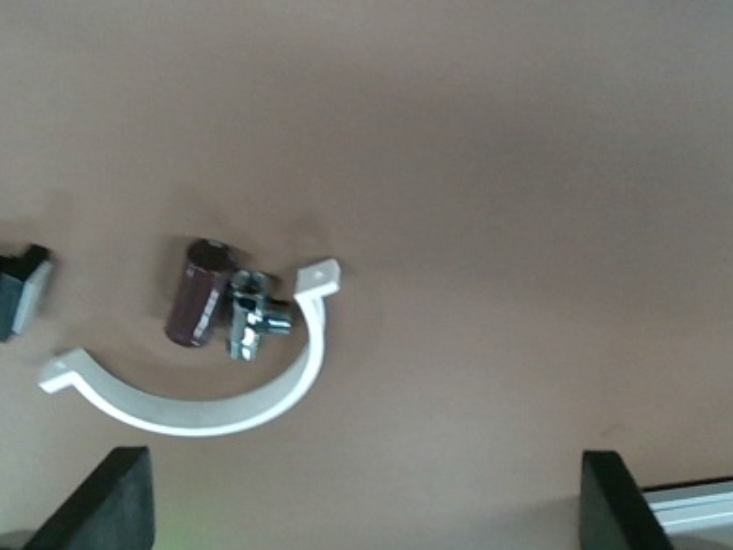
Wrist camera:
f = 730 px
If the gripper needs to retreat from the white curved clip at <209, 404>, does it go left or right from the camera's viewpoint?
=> right
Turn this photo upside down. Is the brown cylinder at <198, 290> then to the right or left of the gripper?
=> right
